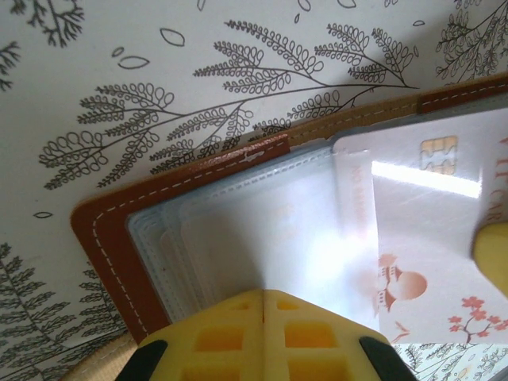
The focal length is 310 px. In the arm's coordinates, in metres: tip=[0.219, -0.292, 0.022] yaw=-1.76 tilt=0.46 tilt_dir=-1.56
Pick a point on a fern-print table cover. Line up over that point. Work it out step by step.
Fern-print table cover: pixel (122, 90)
Spot straight below the gripper: (249, 285)
Gap right in the picture ~ -0.028 m
Gap up in the picture ~ 0.063 m
Picture right, in the arm's axes = (cos(yaw), sin(yaw)) = (cos(-1.76), sin(-1.76)) = (-0.188, -0.982)
Picture up, in the arm's axes = (-sin(yaw), cos(yaw)) = (0.982, -0.188)
Move = gap right * picture right + gap up * picture up = -0.028 * (-0.188, -0.982) + 0.063 * (0.982, -0.188) = (0.067, 0.016) m
Goal = tip + move = (0.219, -0.292) + (0.067, 0.016) = (0.286, -0.276) m
Length of the move = sqrt(0.067**2 + 0.016**2) = 0.069 m
Lined up before the move (within 0.02 m)? 0.069 >= 0.02, so no
